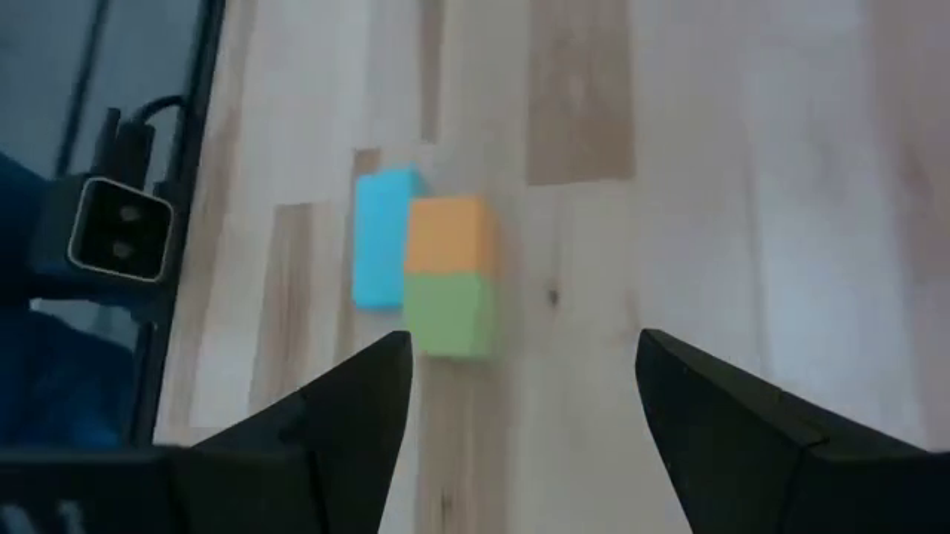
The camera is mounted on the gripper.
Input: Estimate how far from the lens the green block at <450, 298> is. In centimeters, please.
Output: Somewhere near 17.8 cm.
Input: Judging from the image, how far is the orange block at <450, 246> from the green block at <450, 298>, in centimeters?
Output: It's about 2.0 cm.
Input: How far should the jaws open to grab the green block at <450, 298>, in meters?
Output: That'd be about 0.035 m.
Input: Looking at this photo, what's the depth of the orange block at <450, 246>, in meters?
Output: Approximately 0.183 m.
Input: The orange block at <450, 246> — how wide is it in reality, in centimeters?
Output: About 3.5 cm.
